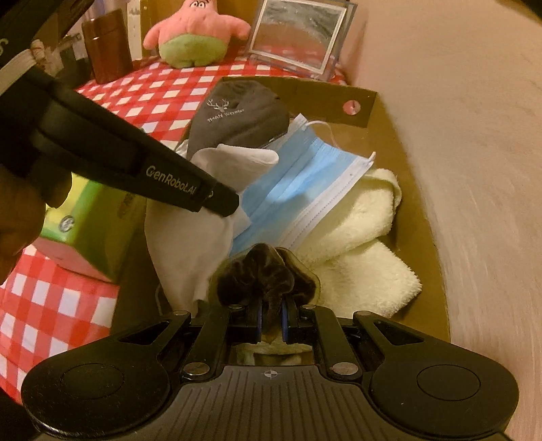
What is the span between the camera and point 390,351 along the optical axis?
6.1cm

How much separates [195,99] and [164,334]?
0.41m

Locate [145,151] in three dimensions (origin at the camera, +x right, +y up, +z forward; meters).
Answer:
(-0.045, 0.030, 0.080)

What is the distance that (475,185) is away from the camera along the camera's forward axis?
11.9cm

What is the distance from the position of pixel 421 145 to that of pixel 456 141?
0.05 metres

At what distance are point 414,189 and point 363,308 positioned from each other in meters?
0.11

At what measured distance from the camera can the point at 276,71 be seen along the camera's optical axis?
0.43m

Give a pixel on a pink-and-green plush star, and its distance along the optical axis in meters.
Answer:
(193, 34), 0.377 meters

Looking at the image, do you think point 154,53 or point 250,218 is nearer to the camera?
point 250,218

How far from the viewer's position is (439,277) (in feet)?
0.48

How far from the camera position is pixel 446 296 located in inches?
5.49

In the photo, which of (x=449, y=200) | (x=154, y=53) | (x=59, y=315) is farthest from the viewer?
(x=154, y=53)

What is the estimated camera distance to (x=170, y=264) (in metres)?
0.14

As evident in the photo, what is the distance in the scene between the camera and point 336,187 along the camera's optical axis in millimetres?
194

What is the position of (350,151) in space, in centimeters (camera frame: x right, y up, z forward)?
(10.1, 10.7, 30.1)

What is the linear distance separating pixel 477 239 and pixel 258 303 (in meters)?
0.13

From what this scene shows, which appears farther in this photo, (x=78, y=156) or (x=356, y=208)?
(x=356, y=208)

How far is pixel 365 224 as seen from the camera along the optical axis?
0.20m

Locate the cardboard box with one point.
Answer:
[420, 217]
